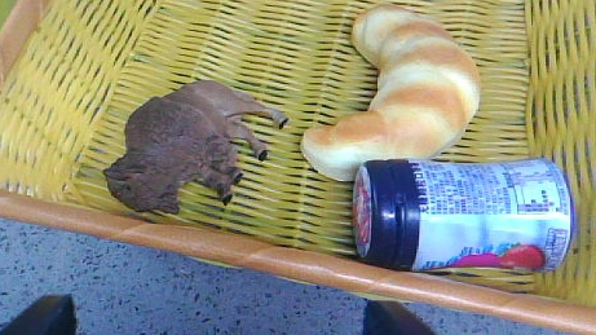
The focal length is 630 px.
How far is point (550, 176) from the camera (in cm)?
25.9
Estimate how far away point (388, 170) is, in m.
0.270
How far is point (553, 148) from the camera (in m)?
0.309
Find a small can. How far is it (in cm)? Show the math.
Pixel: (463, 216)
Edge pixels: (464, 163), (464, 267)
Size in the image = 267 - 163 = 104 px
True size ≈ 4.3 cm
Depth = focal length × true size / size in the image = 630 × 4.3 / 104 = 26.0 cm
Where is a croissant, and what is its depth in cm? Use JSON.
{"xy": [398, 93], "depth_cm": 30.1}
